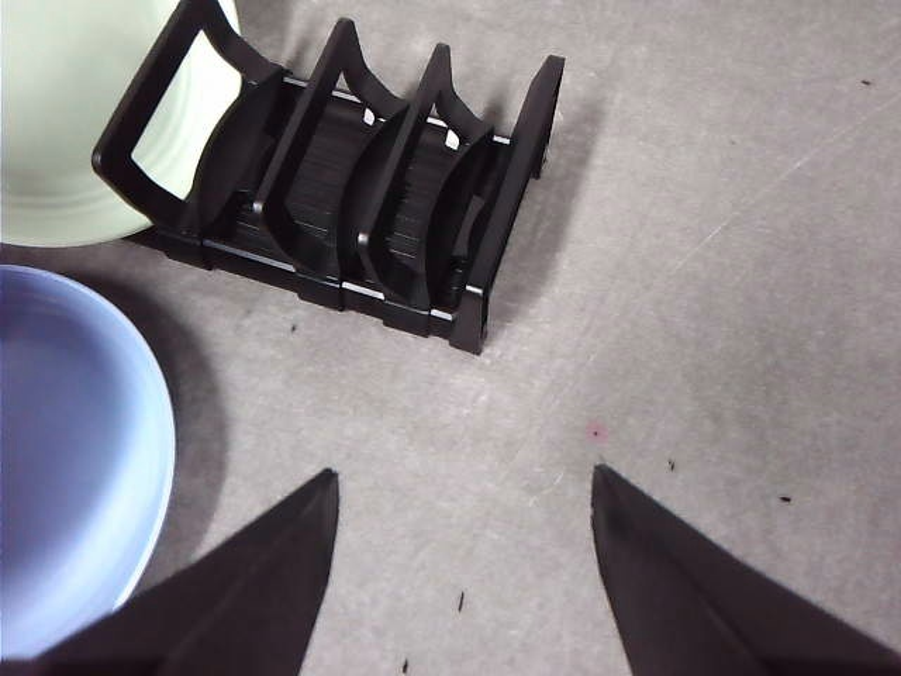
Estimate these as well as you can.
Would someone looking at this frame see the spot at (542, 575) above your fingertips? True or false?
false

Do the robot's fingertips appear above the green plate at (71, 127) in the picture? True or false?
false

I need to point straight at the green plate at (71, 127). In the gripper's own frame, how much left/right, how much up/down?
7.8 inches to the left, 2.1 inches up

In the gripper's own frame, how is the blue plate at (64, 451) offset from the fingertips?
7.3 inches to the left, 3.4 inches down, 6.1 inches forward

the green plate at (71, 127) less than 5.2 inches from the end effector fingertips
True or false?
false

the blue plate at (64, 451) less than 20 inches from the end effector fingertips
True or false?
true

